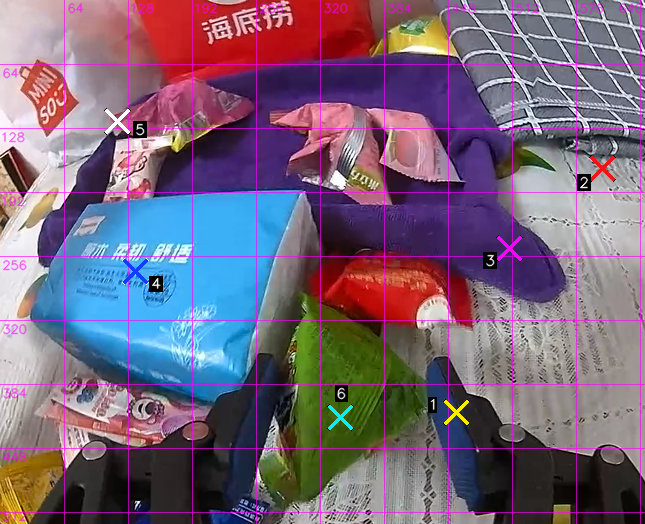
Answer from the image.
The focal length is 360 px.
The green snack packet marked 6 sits 9.9 centimetres from the camera.
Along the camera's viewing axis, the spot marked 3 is 15.2 centimetres out.
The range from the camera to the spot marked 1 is 8.1 centimetres.
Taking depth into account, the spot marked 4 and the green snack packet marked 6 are 10.7 centimetres apart.
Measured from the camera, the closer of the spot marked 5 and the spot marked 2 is the spot marked 2.
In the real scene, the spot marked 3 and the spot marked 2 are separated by 15.2 centimetres, point to point.
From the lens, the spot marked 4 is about 14.2 centimetres away.
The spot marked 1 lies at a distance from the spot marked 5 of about 34.2 centimetres.
